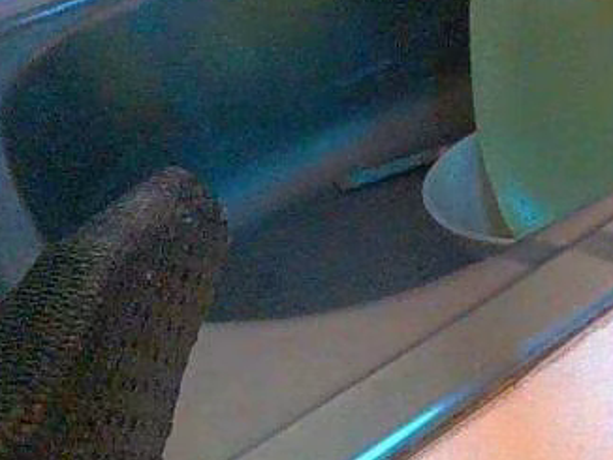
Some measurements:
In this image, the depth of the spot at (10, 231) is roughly 29.4 cm.
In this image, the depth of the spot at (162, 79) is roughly 50.0 cm.
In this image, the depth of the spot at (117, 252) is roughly 7.9 cm.
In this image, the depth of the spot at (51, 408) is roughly 6.5 cm.
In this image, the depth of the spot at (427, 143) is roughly 57.9 cm.
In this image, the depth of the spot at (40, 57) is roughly 44.6 cm.
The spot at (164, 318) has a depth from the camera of 8.7 cm.
